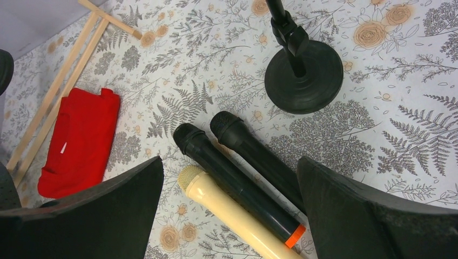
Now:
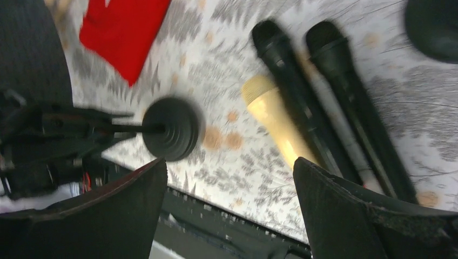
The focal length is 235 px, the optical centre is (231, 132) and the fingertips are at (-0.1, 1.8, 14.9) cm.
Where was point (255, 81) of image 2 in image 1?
[185, 171]
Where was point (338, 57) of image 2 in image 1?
[236, 132]
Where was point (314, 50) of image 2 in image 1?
[218, 133]
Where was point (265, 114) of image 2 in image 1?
[201, 196]
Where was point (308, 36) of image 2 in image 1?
[211, 125]
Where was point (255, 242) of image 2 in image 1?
out of view
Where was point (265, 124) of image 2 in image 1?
[207, 205]
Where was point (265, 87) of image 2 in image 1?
[194, 173]
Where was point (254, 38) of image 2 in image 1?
[175, 140]
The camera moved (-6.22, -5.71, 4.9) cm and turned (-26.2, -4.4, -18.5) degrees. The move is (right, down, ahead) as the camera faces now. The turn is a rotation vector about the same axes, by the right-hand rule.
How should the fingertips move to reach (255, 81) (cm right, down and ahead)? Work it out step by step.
Same point in image 1: (185, 171)
Lens distortion: small
Without the rotation = (185, 171) rotated by (26.2, 4.4, 18.5) degrees = (210, 49)
Shift in x = 210 - 255 = -45 px
Pixels from centre = 210 - 231 = -21 px
Depth = (focal length * move right - pixels from centre * move ahead) / shift = (235 * (-6.22) - (-21) * 4.9) / (-45) = (-1461.7 - (-102.9)) / (-45) = -1358.8 / (-45) = 30.2 cm
Right of the camera = (x - centre x) * depth / focal length = (255 - 231) * 30.2 / 235 = 3.1 cm
Down from the camera = (y - centre y) * depth / focal length = (81 - 132) * 30.2 / 235 = -6.6 cm
From the fingertips = (right, down, depth) - fingertips = (3.1, -6.6, 30.2) - (-0.1, 1.8, 14.9) = (3.2, -8.4, 15.3) cm
Between the fingers? no
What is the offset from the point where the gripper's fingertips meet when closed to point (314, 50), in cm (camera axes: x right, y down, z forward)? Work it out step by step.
Same point in image 1: (218, 133)
Lens distortion: small
Without the rotation = (218, 133) rotated by (26.2, 4.4, 18.5) degrees = (255, 18)
Shift in x = 255 - 314 = -59 px
Pixels from centre = 255 - 231 = 24 px
Depth = (focal length * move right - pixels from centre * move ahead) / shift = (235 * (-6.22) - 24 * 4.9) / (-59) = (-1461.7 - 117.6) / (-59) = -1579.3 / (-59) = 26.8 cm
Right of the camera = (x - centre x) * depth / focal length = (314 - 231) * 26.8 / 235 = 9.5 cm
Down from the camera = (y - centre y) * depth / focal length = (50 - 132) * 26.8 / 235 = -9.4 cm
From the fingertips = (right, down, depth) - fingertips = (9.5, -9.4, 26.8) - (-0.1, 1.8, 14.9) = (9.6, -11.2, 11.9) cm
Between the fingers? no
